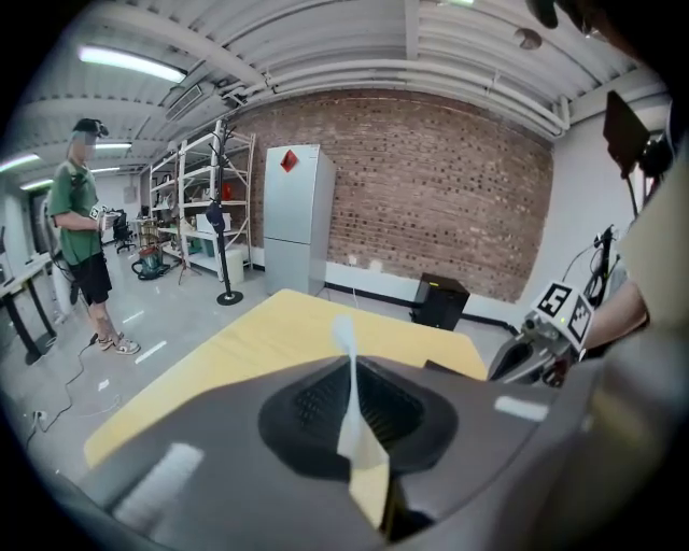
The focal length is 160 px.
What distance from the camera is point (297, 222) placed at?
1356 mm

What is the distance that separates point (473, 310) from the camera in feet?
5.860

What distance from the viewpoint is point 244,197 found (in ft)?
6.704

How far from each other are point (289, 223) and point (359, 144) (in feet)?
3.904

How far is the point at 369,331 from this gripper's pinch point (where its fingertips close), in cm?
31.0

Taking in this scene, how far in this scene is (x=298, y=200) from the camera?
1285mm

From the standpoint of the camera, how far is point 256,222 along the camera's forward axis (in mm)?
2152

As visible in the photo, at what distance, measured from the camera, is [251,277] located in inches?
83.54

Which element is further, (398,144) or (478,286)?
(478,286)

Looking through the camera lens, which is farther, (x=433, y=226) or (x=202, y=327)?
(x=433, y=226)

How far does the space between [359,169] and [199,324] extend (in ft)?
7.395

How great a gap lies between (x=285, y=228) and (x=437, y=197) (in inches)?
62.23

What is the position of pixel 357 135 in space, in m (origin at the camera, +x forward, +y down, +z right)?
(1.483, -1.566, 0.103)

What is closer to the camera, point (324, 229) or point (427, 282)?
point (427, 282)

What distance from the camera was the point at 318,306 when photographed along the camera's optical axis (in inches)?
18.71

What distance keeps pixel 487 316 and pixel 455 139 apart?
2.195 metres

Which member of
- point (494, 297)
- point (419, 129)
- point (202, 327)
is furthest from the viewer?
point (494, 297)

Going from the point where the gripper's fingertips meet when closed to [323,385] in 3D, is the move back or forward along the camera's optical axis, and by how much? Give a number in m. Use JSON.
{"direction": "back", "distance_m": 0.032}

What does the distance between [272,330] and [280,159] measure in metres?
1.477

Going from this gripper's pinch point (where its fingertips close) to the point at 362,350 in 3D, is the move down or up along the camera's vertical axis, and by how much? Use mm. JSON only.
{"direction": "down", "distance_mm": 113}

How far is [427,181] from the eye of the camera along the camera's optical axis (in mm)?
1488

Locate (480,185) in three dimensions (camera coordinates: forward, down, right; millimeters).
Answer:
(1335, -967, 1422)

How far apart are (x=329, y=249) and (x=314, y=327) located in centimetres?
171.1

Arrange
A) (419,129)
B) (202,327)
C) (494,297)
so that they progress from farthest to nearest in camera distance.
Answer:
(494,297)
(419,129)
(202,327)

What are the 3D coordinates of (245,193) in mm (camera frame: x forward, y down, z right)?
(2017, -1210, -1513)

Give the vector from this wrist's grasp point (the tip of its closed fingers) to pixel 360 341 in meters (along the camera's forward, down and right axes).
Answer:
(0.256, 0.104, 0.019)

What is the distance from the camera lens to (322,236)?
5.568ft
